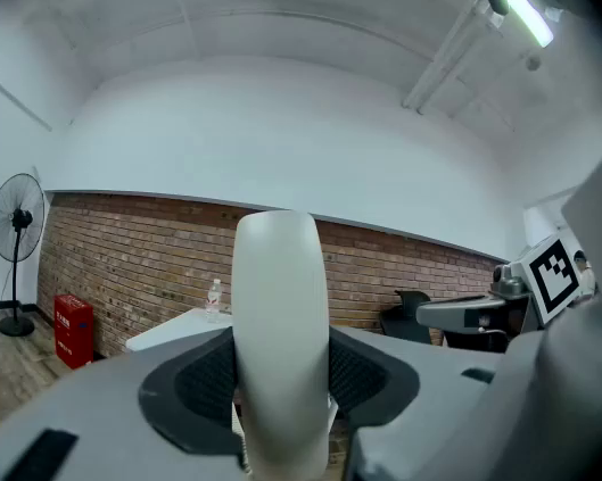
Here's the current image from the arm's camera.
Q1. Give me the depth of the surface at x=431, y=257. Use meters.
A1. 1.300m

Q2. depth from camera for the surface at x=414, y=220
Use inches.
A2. 45.4in

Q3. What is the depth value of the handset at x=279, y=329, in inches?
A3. 2.7in

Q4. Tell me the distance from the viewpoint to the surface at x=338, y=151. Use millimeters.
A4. 1124mm

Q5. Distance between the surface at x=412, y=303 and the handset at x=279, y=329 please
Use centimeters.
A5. 120.3cm

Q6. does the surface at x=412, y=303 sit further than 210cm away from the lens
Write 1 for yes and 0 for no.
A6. 0

